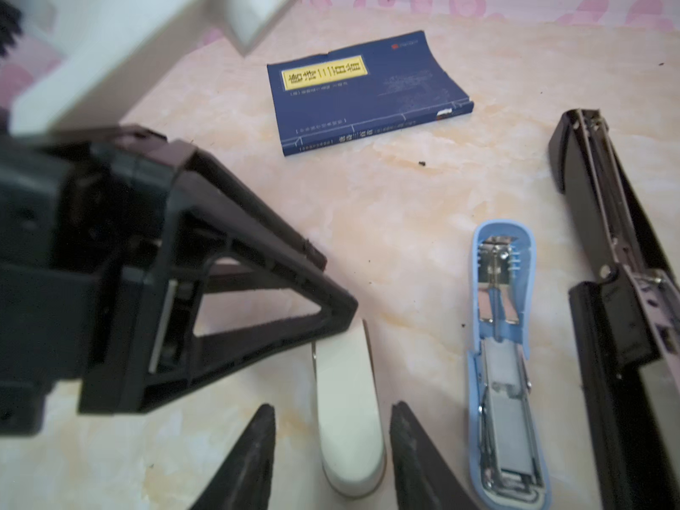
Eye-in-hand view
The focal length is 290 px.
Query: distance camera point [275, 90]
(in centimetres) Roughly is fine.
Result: 30 centimeters or so.
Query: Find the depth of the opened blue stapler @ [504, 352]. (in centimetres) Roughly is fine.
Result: Looks like 13 centimeters.
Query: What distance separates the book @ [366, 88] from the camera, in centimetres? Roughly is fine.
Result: It's 30 centimeters away.
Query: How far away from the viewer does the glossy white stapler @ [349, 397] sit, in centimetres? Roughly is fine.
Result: It's roughly 11 centimeters from the lens.
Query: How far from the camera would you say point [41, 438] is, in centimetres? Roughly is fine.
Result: Depth: 14 centimeters.
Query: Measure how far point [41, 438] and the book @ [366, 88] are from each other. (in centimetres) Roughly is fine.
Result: Roughly 35 centimeters.
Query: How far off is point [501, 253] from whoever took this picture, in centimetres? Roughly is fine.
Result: Approximately 15 centimeters.
